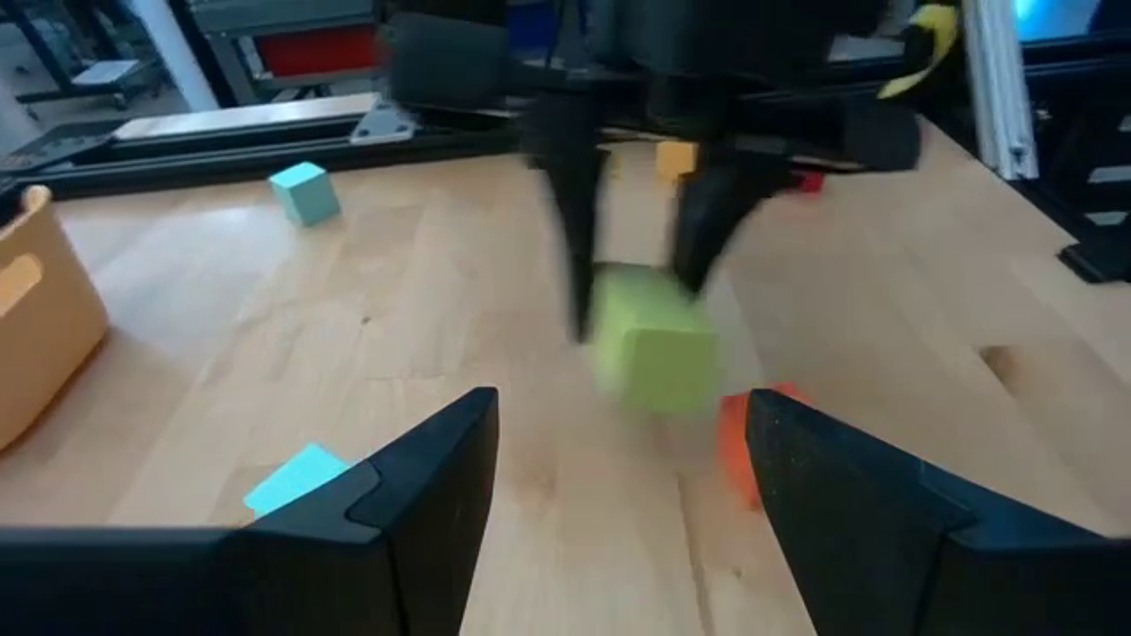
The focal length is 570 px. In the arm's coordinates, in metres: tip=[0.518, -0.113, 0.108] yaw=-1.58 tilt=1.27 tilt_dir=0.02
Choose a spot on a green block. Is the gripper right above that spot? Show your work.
Green block: pixel (654, 329)
Spot straight below the gripper: below the image
Offset right in the image ≈ 0.012 m
Offset up in the image ≈ 0.058 m
Image right, in the arm's axes = (cos(yaw), sin(yaw)) = (cos(-1.58), sin(-1.58)) = (-0.009, -1.000)
Image up, in the arm's axes = (-sin(yaw), cos(yaw)) = (1.000, -0.009)
Move = offset right × image right + offset up × image up = 0.012 × (-0.009, -1.000) + 0.058 × (1.000, -0.009) = (0.058, -0.013) m
New position = tip + move = (0.518, -0.113) + (0.058, -0.013) = (0.576, -0.126) m
Length of the move = √(0.058² + (-0.013)²) = 0.059 m
Lined up (within 0.02 m)? 0.059 ≥ 0.02, so no
